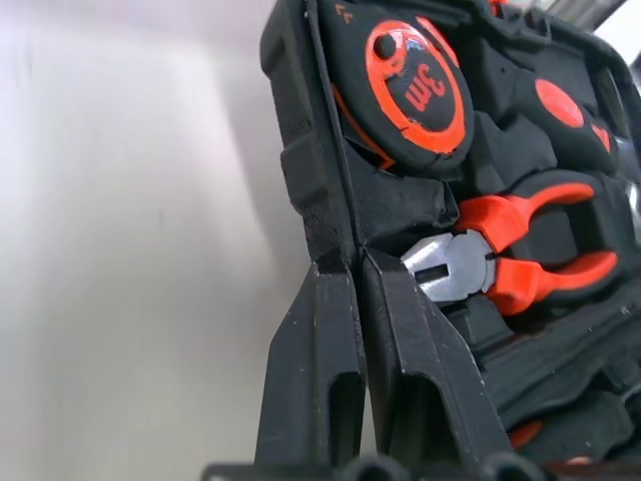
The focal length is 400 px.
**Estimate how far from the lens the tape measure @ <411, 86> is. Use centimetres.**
11.4 cm.

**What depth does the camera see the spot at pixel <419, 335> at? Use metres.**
0.066 m.

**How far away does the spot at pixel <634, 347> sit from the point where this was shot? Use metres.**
0.145 m.

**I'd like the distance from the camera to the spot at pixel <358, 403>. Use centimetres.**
6.4 cm.

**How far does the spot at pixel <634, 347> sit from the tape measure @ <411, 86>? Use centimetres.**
12.9 cm.

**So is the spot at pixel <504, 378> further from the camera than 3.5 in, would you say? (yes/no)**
Yes.

